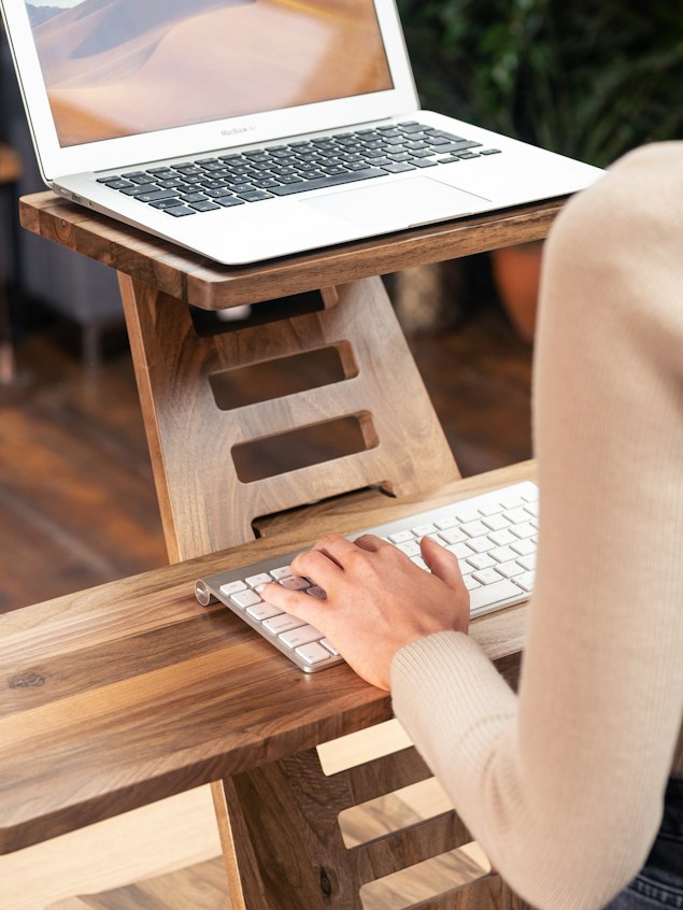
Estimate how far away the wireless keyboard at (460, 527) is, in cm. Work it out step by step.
Edges: (197, 600), (538, 499)
Actual size: about 25.7 cm
Size in pixels = sqrt((538 - 197)^2 + (600 - 499)^2) = 356 px
Focal length: about 1740 px
Depth = focal length * actual size / size in pixels = 1740 * 25.7 / 356 = 125.6 cm
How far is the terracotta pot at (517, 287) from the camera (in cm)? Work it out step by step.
Edges: (536, 242), (530, 343)
Actual size: about 23.2 cm
Size in pixels = sqrt((536 - 530)^2 + (343 - 242)^2) = 101 px
Depth = focal length * actual size / size in pixels = 1740 * 23.2 / 101 = 399.7 cm
